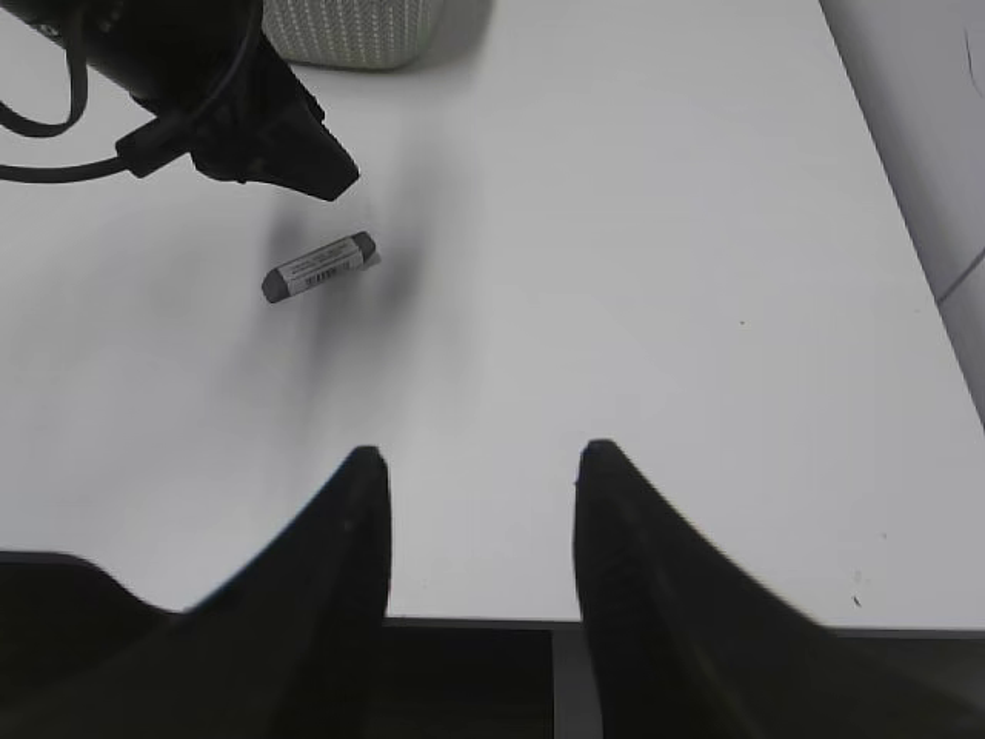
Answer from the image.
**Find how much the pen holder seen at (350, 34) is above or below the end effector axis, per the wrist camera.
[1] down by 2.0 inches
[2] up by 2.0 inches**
2

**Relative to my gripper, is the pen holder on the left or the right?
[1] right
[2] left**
2

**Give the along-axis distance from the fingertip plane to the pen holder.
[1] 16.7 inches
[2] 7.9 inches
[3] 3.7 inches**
1

